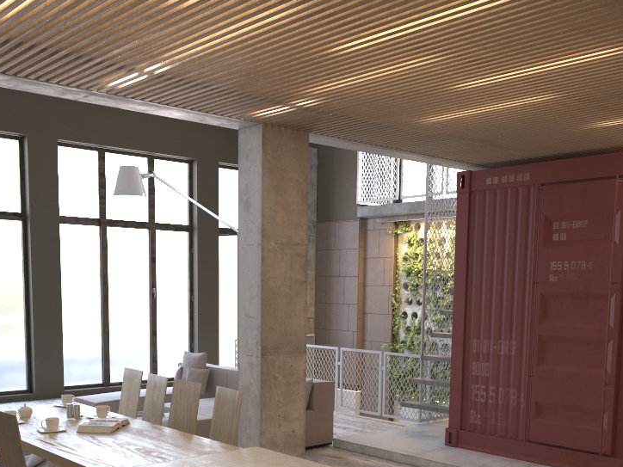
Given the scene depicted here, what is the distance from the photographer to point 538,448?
7.64 metres

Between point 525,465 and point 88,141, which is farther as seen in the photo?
point 88,141

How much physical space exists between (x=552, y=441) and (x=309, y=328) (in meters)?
7.52

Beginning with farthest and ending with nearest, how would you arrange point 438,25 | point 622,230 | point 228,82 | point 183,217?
1. point 183,217
2. point 622,230
3. point 228,82
4. point 438,25

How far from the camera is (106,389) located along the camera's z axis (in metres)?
13.0

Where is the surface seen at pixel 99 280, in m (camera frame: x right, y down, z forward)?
(-3.73, 0.83, 13.31)

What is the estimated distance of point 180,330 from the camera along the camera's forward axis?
14353 mm

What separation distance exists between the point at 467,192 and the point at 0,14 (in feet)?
18.4

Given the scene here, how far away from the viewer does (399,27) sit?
13.9ft

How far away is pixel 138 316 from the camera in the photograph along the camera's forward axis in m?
13.8

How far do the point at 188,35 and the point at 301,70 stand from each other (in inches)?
35.7

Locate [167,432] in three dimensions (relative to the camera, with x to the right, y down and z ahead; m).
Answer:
(-1.02, 1.39, 5.16)

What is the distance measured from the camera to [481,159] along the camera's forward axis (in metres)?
8.22

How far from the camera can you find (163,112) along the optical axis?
617cm

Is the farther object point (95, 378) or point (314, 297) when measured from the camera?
point (314, 297)

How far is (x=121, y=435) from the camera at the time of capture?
5.01 metres

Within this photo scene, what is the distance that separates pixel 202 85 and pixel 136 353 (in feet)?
30.3

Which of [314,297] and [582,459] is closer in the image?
[582,459]

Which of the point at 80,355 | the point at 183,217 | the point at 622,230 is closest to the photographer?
the point at 622,230

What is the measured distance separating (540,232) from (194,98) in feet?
12.9

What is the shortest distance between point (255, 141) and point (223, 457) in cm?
315

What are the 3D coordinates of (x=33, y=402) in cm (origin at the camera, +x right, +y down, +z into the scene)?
(-454, 271, 1194)

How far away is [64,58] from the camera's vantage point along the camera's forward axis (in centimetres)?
479
